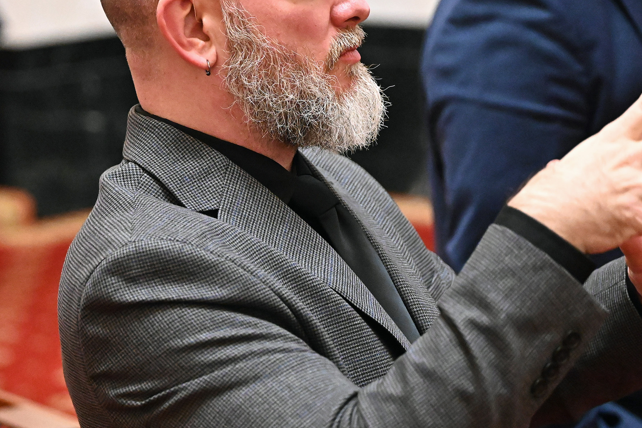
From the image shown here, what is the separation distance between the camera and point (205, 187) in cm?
143

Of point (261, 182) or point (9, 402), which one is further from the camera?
point (9, 402)

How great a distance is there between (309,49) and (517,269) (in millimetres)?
347

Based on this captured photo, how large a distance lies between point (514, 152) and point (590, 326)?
0.75m

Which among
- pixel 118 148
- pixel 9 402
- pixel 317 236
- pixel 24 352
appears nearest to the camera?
pixel 317 236

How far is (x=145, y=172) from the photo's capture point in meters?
1.45

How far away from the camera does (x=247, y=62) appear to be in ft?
4.64

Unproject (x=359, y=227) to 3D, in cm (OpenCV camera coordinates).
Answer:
(4, 1, 161)

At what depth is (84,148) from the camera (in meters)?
7.27

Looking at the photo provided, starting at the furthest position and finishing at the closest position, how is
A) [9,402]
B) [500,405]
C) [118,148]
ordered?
[118,148]
[9,402]
[500,405]

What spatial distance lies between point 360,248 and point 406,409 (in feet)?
1.32

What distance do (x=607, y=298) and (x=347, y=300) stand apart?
341 millimetres

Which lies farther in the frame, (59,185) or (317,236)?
(59,185)

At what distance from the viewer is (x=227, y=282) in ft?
4.31

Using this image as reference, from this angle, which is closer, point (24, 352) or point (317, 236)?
point (317, 236)

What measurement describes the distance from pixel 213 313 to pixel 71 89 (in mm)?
6053

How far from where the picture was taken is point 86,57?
7231mm

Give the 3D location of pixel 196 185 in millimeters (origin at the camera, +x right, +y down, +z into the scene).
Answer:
(-126, -29, 1428)

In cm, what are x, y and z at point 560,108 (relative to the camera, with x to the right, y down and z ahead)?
(34, -15, 203)

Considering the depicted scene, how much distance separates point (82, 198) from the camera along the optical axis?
734cm

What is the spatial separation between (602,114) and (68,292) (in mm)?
982

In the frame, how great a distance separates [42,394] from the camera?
475 cm

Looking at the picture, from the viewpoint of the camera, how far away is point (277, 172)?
1.49 m
